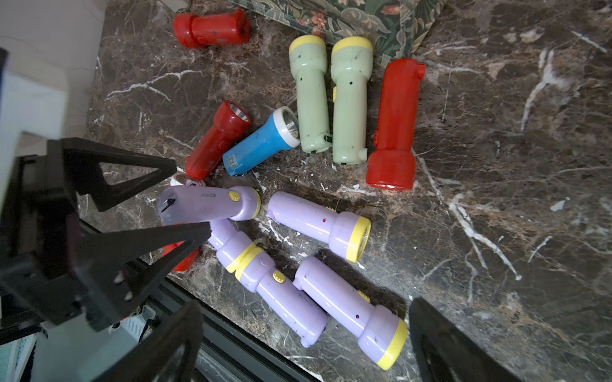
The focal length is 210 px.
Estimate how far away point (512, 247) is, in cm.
19.6
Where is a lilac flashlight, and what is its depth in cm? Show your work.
Position in the image: (208, 203)
Opposite edges: (156, 204), (260, 198)
Span in pixels = √((260 - 156)² + (204 - 198)²) = 104 px
Actual span ≈ 12.4 cm
Depth = focal length × actual span / span in pixels = 210 × 12.4 / 104 = 25.0 cm
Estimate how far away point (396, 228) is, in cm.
23.6
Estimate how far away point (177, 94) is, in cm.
39.2
